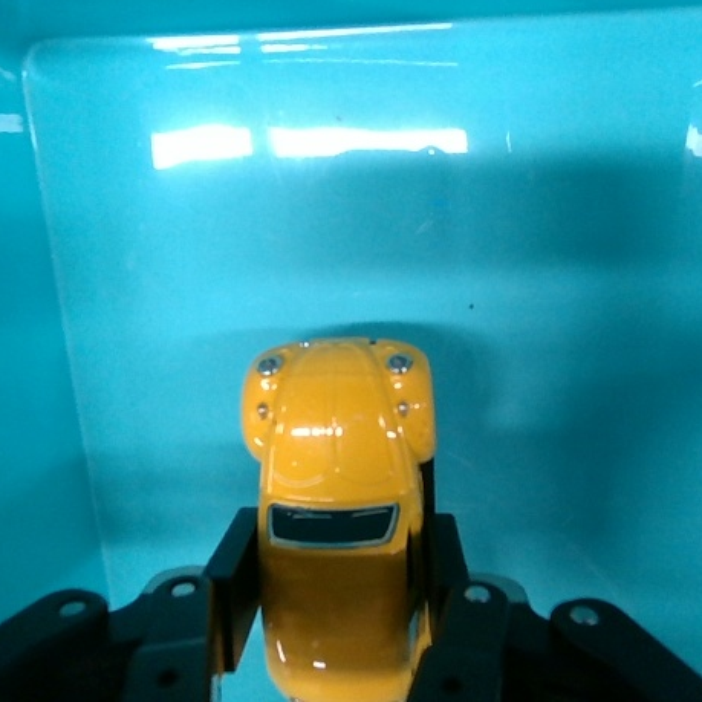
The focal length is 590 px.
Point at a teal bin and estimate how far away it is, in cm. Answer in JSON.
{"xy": [580, 182], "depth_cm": 16.9}
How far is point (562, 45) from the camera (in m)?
0.160
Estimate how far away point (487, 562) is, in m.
0.205
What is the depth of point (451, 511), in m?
0.201
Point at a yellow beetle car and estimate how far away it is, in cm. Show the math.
Position in the image: (338, 412)
Opposite edges: (259, 520), (422, 520)
Apparent span = 422 − 259 = 163 px
Physical span ≈ 3.7 cm
Distance from the camera = focal length × physical span ÷ apparent span = 590 × 3.7 ÷ 163 = 13.4 cm
